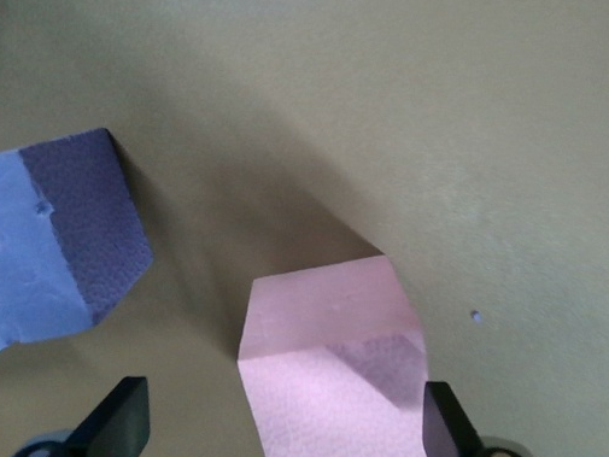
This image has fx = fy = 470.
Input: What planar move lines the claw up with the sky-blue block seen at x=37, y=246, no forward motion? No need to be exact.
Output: 7 centimeters left and 6 centimeters up
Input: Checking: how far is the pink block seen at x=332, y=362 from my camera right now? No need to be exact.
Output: approx. 15 centimeters
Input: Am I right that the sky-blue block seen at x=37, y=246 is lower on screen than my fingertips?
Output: no
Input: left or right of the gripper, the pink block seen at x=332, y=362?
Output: right
